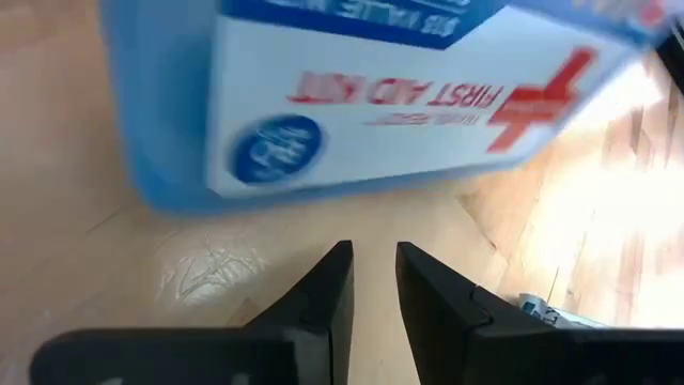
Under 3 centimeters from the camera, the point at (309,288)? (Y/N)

N

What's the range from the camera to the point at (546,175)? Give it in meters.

0.211

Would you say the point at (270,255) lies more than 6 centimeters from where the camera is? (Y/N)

Y

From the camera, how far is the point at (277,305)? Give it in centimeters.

6.5

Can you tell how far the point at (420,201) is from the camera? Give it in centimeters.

15.2

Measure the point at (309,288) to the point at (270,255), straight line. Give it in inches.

1.7

